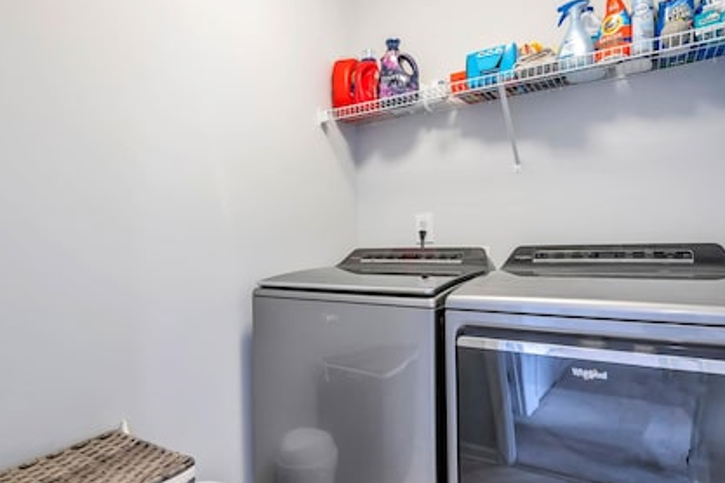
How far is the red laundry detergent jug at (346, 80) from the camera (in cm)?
207.0
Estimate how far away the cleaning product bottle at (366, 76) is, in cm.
200.8
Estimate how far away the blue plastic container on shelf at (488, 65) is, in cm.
166.7
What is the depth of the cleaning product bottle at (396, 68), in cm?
194.0
